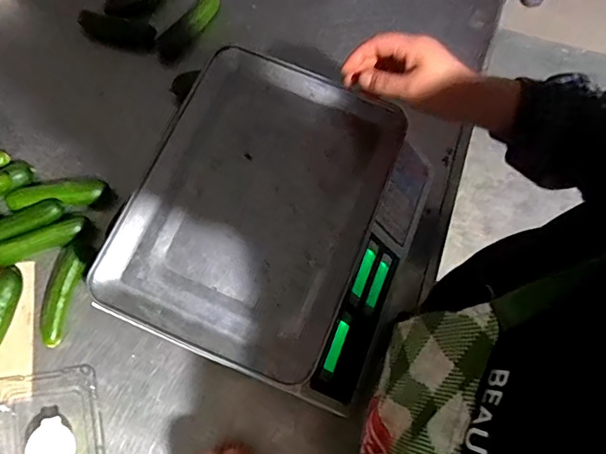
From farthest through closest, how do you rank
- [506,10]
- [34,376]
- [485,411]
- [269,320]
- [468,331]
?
[506,10]
[34,376]
[269,320]
[468,331]
[485,411]

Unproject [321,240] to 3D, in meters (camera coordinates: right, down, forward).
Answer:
(0.019, 0.015, 0.510)

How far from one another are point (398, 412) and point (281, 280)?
18.4 centimetres

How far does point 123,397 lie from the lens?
53.7 cm

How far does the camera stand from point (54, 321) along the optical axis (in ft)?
1.778

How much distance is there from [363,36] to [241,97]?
10.86 inches

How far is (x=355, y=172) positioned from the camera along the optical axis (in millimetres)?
542

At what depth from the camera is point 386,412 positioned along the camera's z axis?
0.364m

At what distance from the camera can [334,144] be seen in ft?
1.785

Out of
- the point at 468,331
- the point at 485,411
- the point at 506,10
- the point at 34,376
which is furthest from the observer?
the point at 506,10

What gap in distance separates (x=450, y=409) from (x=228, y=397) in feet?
1.054

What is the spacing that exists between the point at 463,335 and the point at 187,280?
27.9 centimetres

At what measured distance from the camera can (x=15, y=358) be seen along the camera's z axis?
0.544 metres

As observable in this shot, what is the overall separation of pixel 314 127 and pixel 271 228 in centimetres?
13.2

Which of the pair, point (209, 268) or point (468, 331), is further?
point (209, 268)

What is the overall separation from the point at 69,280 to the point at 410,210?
42.2 centimetres

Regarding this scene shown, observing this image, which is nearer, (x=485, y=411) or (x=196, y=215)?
(x=485, y=411)

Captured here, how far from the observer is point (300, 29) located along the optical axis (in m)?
0.727

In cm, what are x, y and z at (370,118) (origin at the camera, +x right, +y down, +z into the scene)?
(7.7, -12.3, 55.1)

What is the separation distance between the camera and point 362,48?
0.486 meters

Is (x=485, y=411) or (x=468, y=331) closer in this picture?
(x=485, y=411)

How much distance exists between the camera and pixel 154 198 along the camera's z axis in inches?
19.62

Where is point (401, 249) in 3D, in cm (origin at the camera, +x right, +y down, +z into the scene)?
(12.0, 2.7, 59.1)
